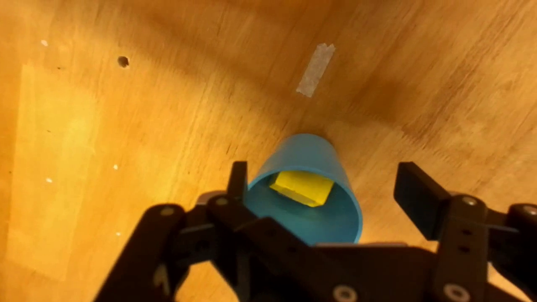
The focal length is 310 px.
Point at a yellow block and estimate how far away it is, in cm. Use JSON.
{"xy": [299, 185], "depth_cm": 22.2}
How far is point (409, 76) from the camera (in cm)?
22.5
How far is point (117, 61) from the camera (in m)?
0.256
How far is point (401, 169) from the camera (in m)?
0.157
